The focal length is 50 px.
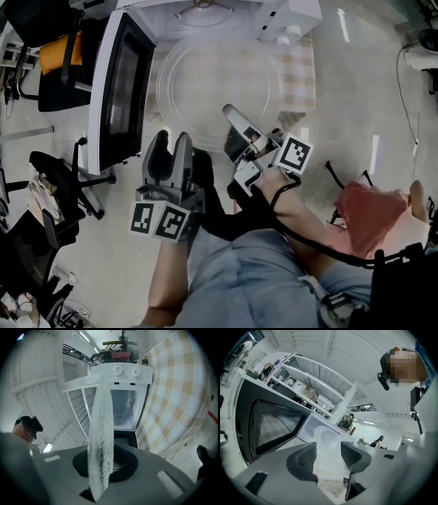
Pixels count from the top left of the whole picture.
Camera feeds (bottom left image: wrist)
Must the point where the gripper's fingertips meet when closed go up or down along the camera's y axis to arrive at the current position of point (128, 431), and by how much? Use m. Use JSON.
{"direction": "down", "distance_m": 0.062}

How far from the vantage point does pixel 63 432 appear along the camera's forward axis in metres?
1.56

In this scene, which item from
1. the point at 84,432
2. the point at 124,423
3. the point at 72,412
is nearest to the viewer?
the point at 124,423

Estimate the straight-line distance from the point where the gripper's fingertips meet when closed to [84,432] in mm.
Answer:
1803

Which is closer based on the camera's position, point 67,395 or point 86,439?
point 67,395

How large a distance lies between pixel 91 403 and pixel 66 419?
1617mm

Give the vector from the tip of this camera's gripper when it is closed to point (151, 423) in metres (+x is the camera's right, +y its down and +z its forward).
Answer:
(0.215, -0.020, 0.092)

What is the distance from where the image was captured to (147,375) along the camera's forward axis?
0.502 ft

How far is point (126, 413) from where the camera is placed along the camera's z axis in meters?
0.57

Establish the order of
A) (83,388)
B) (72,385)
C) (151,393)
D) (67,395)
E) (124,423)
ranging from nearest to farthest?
(151,393), (124,423), (83,388), (67,395), (72,385)

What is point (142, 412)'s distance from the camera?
30.0 centimetres

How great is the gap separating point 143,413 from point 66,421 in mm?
2588

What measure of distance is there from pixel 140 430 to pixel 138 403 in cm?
17.9

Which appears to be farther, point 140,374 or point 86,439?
point 86,439

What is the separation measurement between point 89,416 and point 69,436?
75.15 inches

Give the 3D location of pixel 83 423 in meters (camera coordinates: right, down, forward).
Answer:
(-0.795, 0.238, 1.567)

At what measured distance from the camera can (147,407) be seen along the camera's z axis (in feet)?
0.82

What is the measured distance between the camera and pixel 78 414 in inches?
51.46

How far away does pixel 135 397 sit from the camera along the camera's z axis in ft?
1.05

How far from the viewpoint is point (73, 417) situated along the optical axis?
2.17m

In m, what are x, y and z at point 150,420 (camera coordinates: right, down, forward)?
(0.211, 0.018, 0.212)

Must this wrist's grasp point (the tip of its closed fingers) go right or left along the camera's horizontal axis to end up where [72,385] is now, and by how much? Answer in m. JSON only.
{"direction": "left", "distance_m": 1.032}

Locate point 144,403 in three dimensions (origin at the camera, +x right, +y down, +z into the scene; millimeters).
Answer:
(227, -79, 283)

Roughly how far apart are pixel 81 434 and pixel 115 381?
344.0cm

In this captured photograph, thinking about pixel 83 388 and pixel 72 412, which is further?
pixel 72 412

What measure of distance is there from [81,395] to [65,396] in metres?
0.89

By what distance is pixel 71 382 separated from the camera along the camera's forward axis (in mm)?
1103
